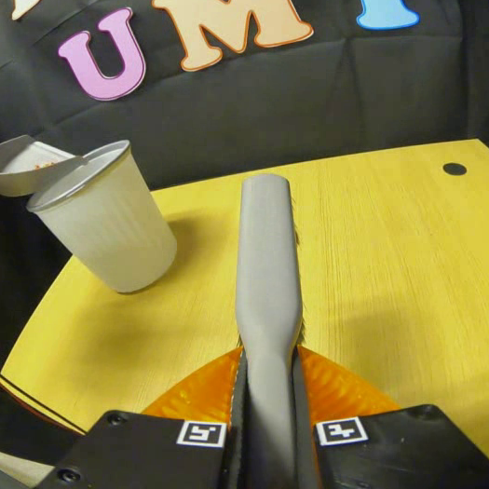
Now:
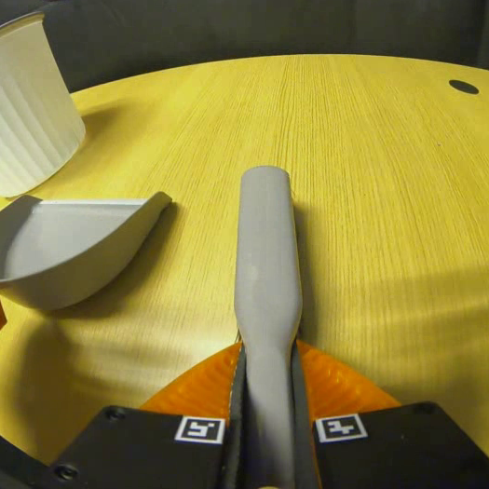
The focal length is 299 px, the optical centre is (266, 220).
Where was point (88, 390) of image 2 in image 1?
hidden
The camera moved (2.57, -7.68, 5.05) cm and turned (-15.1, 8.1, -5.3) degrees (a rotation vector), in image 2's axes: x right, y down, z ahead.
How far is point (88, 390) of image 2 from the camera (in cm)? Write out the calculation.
Match in image 1: hidden, so can't triangulate
Depth ≈ 15.4 cm
